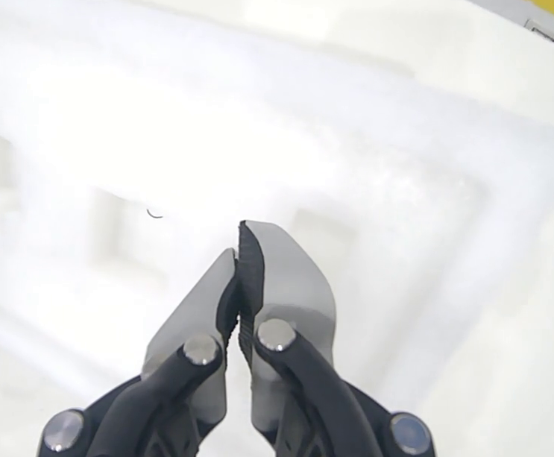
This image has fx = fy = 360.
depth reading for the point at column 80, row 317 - 23.0 centimeters
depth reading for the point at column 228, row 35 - 19.3 centimeters
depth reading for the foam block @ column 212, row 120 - 19.3 centimeters
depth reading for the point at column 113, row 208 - 20.7 centimeters
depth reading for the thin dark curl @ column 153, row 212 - 21.0 centimeters
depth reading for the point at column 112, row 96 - 18.7 centimeters
